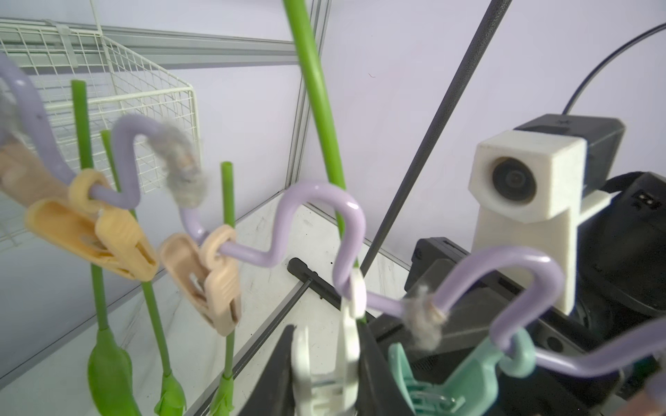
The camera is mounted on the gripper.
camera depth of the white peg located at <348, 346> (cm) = 7
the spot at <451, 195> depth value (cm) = 57
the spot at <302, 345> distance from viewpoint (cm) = 8
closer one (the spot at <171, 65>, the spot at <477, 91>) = spot at <171, 65>
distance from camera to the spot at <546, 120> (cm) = 11
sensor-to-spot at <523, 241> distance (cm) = 12
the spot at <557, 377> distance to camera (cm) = 11
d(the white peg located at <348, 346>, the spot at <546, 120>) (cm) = 13
